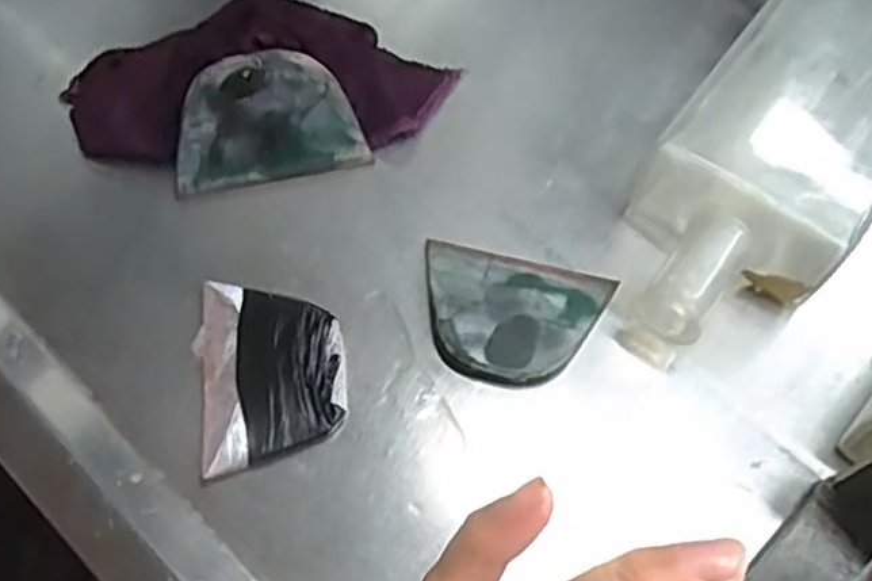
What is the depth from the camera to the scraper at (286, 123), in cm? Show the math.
Edges: (175, 174), (368, 140)
Actual size parallel to the image plane ≈ 9.0 cm
Size in pixels = √((368 − 175)² + (174 − 140)²) = 196 px
Focal length ≈ 840 px
Distance = focal length × actual size ÷ size in pixels = 840 × 9.0 ÷ 196 = 38.6 cm
